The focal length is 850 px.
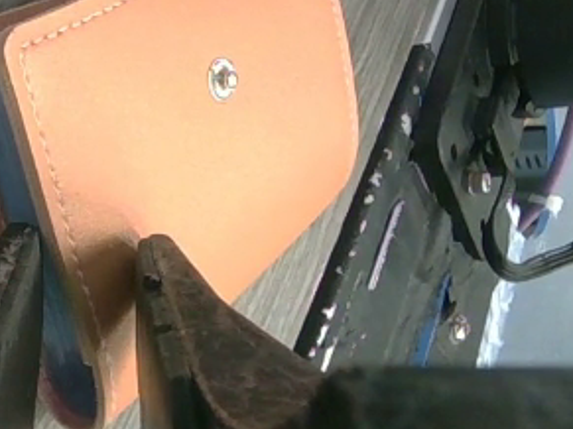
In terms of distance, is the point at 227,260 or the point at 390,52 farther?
the point at 390,52

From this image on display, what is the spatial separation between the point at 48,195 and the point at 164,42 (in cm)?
3.9

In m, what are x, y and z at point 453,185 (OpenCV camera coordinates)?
(0.057, -0.011, 0.324)

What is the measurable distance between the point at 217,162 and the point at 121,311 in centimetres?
3.8

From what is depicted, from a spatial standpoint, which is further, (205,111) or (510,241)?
(510,241)

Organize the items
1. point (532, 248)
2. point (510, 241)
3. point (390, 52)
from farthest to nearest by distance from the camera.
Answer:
point (532, 248) → point (510, 241) → point (390, 52)

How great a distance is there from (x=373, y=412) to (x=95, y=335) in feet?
0.35

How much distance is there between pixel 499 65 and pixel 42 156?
0.886 feet

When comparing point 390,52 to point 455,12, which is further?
point 455,12

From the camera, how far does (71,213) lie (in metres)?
0.13

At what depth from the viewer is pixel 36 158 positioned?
0.12 m

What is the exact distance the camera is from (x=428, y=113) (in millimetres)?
320

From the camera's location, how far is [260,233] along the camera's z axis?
183 mm

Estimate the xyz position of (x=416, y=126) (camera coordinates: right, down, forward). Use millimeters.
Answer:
(44, -32, 318)

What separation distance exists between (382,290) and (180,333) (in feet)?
0.67

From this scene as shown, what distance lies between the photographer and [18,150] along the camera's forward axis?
0.13 metres

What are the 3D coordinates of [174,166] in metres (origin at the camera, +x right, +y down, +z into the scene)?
(-0.020, -0.009, 0.153)

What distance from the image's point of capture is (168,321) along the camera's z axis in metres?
0.10

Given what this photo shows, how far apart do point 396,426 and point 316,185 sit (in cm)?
16.9

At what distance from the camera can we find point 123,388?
14.6 centimetres

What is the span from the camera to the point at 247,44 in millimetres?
172

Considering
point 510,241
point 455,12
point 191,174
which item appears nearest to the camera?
point 191,174

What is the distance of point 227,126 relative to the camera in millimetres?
167
